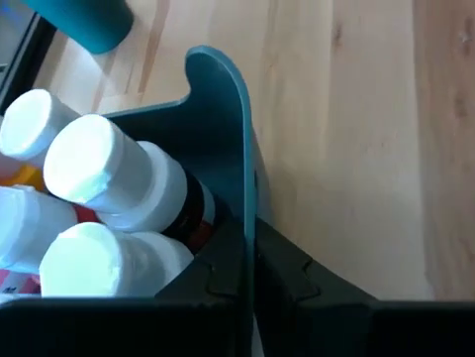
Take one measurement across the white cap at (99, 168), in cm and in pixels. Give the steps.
Actual span ≈ 2.4 cm
Edges: (82, 203), (119, 129)
Apparent span = √((119 − 82)² + (203 − 129)²) = 83 px
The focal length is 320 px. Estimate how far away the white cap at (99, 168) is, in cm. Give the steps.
Depth = focal length × actual span ÷ apparent span = 320 × 2.4 ÷ 83 = 9.3 cm
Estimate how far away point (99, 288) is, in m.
0.078
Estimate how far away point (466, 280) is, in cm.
12.8
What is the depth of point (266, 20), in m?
0.223
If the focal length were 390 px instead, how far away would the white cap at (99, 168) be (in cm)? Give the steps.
Depth = focal length × actual span ÷ apparent span = 390 × 2.4 ÷ 83 = 11.3 cm
